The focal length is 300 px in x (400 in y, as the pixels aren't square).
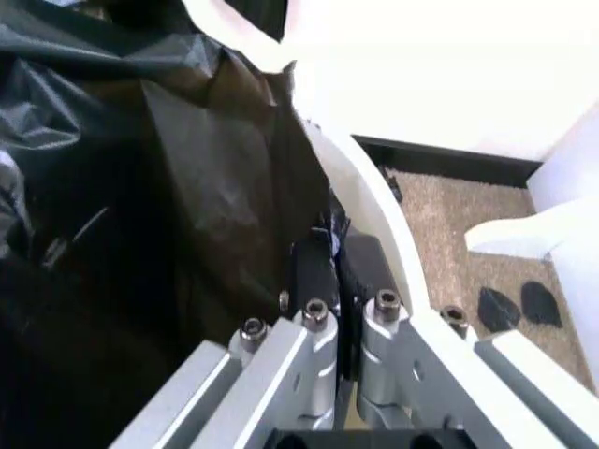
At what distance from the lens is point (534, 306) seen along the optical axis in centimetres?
50.6

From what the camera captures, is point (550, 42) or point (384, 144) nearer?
point (550, 42)

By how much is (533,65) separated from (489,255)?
0.241 metres

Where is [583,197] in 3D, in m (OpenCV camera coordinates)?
(0.461, -0.036, 0.485)

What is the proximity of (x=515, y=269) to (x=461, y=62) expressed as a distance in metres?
0.294

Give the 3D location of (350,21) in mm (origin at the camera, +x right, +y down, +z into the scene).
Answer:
(73, -211, 411)

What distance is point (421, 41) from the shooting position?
0.424 metres

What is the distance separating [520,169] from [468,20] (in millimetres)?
306

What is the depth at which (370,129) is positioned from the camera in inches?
21.73

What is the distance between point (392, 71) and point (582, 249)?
0.369m

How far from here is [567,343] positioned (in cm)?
48.2

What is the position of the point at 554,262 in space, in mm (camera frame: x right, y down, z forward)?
(448, 45, 524)

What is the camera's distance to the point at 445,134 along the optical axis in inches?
21.37

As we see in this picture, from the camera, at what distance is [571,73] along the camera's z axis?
0.436m

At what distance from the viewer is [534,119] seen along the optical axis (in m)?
0.501

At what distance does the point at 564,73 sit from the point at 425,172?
0.755 ft

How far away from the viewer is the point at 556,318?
1.633 feet

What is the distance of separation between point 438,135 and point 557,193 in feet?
0.722

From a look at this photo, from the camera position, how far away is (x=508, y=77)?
0.451m
